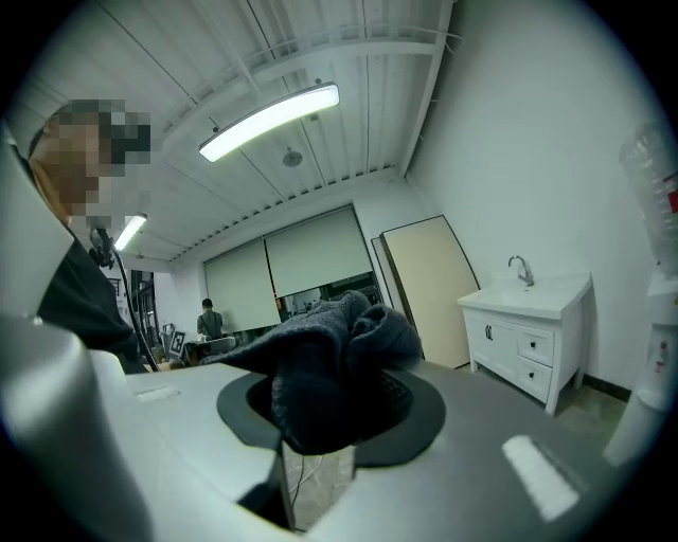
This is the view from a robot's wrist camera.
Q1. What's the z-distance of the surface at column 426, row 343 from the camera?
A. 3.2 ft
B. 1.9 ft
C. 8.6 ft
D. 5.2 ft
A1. D

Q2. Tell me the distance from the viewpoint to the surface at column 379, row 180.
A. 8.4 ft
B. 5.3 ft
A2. A

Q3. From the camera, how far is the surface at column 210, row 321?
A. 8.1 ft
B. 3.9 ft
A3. A

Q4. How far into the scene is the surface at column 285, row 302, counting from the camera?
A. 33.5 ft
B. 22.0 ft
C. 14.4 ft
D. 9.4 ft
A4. D

